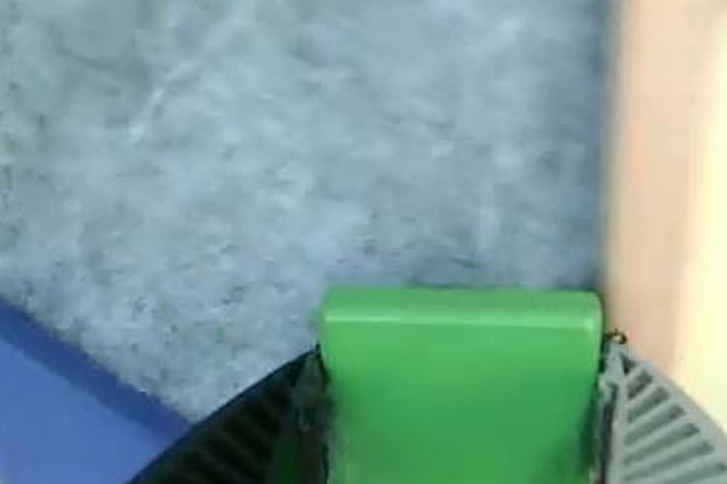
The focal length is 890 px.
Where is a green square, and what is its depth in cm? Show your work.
Position in the image: (460, 386)
Opposite edges: (335, 409), (587, 419)
Size in pixels = √((587 − 335)² + (419 − 409)²) = 252 px
Actual size ≈ 3.4 cm
Depth = focal length × actual size / size in pixels = 890 × 3.4 / 252 = 12.0 cm
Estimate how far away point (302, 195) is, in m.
0.12
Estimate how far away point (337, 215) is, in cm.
12.5
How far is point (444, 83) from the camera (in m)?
0.12
